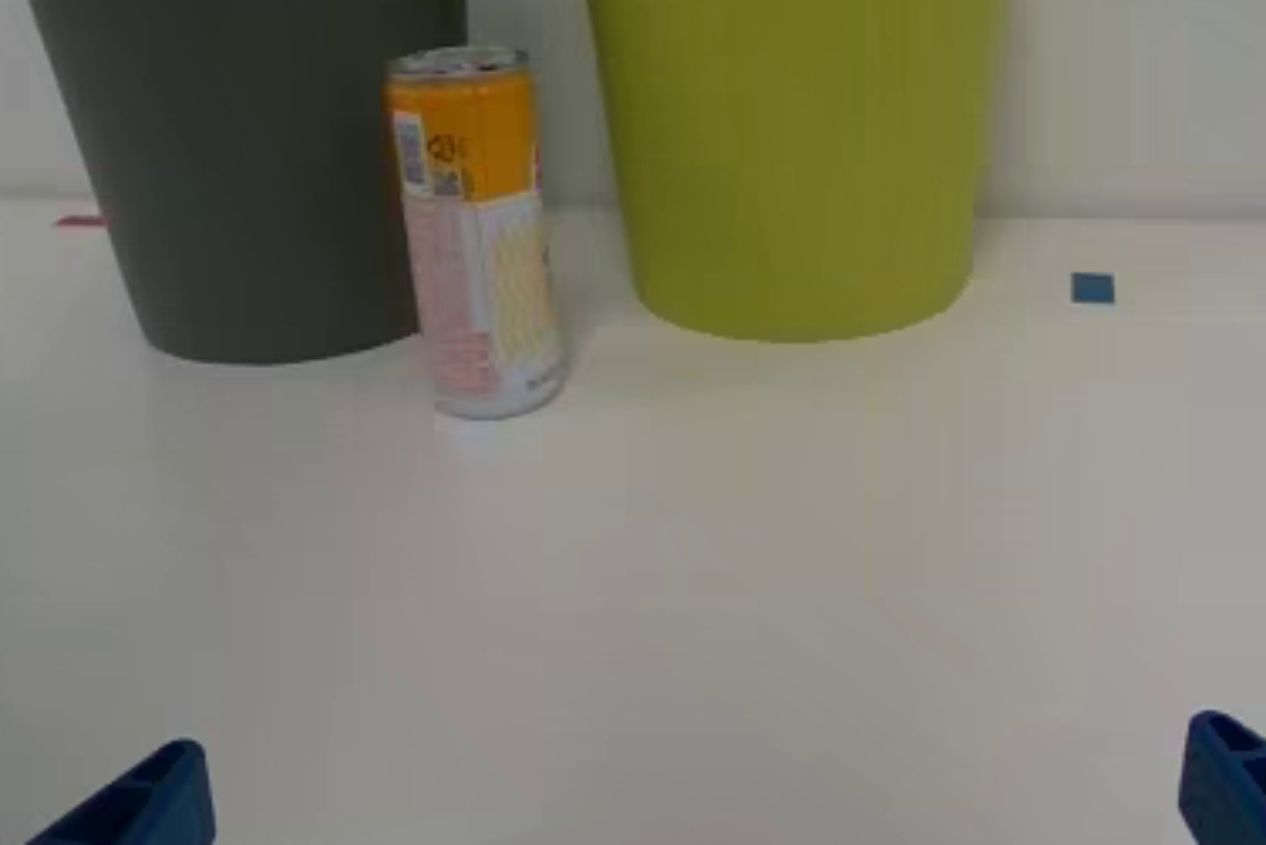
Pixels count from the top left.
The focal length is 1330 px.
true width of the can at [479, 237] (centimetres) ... 4.9
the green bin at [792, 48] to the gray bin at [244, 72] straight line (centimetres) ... 21.2
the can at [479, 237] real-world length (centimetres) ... 13.9
